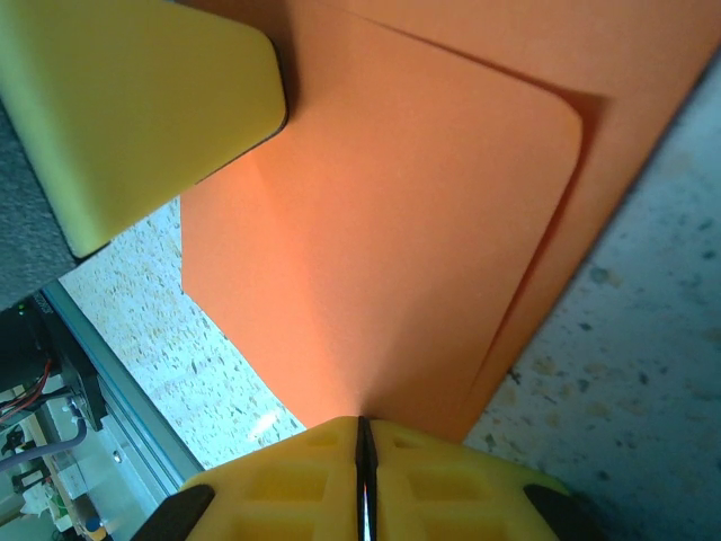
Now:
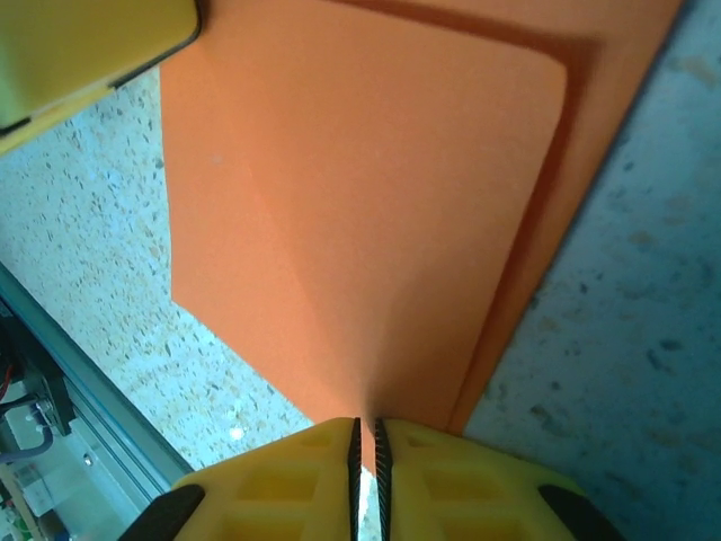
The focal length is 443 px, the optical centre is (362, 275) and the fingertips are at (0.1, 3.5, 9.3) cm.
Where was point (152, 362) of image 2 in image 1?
[179, 376]
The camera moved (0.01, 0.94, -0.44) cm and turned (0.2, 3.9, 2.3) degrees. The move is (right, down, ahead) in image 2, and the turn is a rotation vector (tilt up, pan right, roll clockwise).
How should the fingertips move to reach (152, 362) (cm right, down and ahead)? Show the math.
In image 1: (179, 376)
Lens distortion: small
With the camera's turn undone = (179, 376) rotated by (-0.2, -3.9, -2.3) degrees = (147, 389)
Parallax in y = 389 - 362 = 27 px
Pixels from centre = 389 - 275 = 114 px
Depth = (focal length * move down - pixels from centre * move ahead) / parallax = (443 * 0.94 - 114 * (-0.44)) / 27 = (416.42 - (-50.16)) / 27 = 466.58 / 27 = 17.3 cm
Right of the camera = (x - centre x) * depth / focal length = (152 - 362) * 17.3 / 443 = -8.2 cm
Down from the camera = (y - centre y) * depth / focal length = (362 - 275) * 17.3 / 443 = 3.4 cm
From the fingertips = (right, down, depth) - fingertips = (-8.2, 3.4, 17.3) - (0.1, 3.5, 9.3) = (-8.3, -0.1, 8.0) cm
Is that point where the fingertips would close? no
